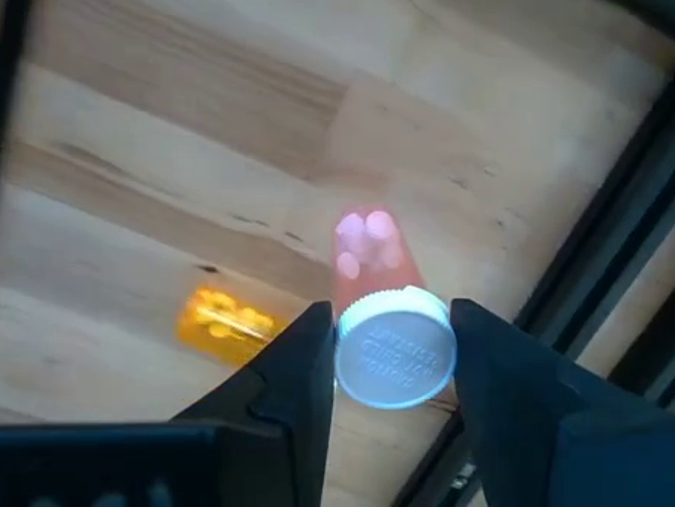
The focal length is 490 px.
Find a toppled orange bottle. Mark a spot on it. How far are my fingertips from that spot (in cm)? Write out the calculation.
Where the fingertips would meet: pixel (396, 320), depth: about 10.9 cm
Toppled orange bottle: pixel (222, 326), depth: about 18.8 cm
Forward = object depth - fingertip depth = 18.8 - 10.9 = 7.9 cm
Right of the fingertips: about -5.9 cm
Down from the fingertips: about 1.6 cm
Total distance = sqrt(forward^2 + right^2 + down^2) = sqrt(7.9^2 + (-5.9)^2 + 1.6^2) = 10.0 cm
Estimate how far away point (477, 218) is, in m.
0.191
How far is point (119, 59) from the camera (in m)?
0.163
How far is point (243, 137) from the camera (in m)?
0.176
